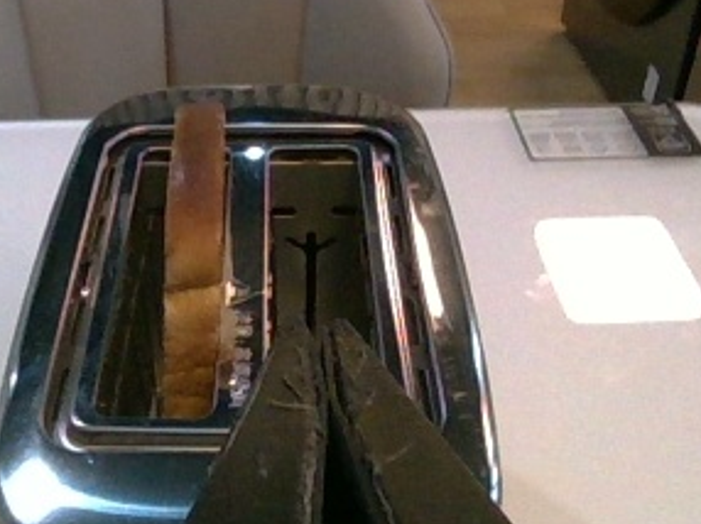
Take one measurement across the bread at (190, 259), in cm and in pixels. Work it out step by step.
True size ≈ 2.0 cm
Edges: (165, 258), (226, 261)
Size in the image = √((226 − 165)² + (261 − 258)²) = 61 px
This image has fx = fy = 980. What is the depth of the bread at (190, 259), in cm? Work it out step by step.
Distance from the camera = focal length × true size / size in the image = 980 × 2.0 / 61 = 32.1 cm
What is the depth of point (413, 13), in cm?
85.8
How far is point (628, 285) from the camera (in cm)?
61.2
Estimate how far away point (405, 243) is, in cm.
36.1
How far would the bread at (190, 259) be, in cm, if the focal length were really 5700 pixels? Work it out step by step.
Distance from the camera = focal length × true size / size in the image = 5700 × 2.0 / 61 = 186.9 cm
